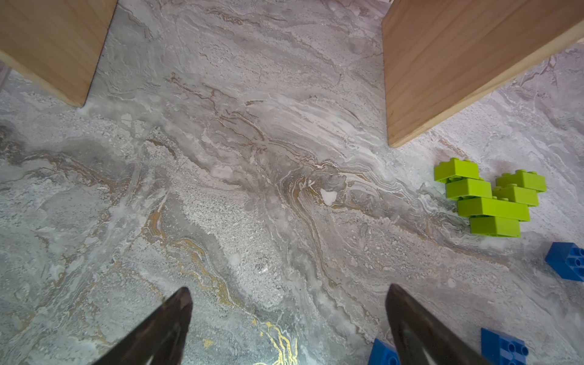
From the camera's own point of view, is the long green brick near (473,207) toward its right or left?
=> Right
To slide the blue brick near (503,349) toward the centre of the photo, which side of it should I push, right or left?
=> Right
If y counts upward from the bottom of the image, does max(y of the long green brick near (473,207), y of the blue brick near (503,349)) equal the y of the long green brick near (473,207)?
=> Yes
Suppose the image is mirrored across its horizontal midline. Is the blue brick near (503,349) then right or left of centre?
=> Right
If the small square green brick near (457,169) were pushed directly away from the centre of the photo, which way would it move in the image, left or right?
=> Right
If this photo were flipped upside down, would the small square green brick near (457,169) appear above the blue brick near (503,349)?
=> No
